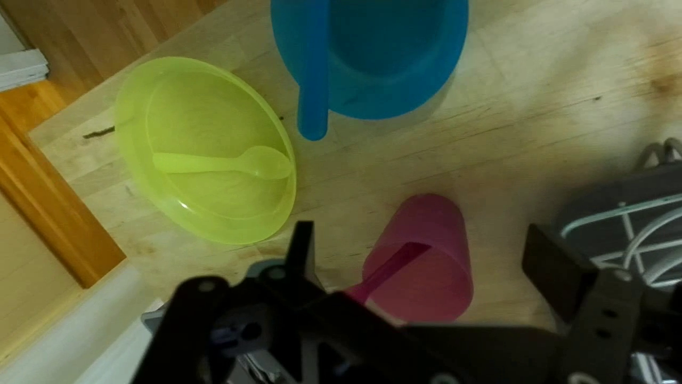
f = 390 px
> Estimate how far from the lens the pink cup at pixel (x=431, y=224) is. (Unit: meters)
about 0.271 m
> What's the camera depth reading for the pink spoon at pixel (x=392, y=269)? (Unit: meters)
about 0.295 m
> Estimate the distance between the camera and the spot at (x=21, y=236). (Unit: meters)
about 2.180 m
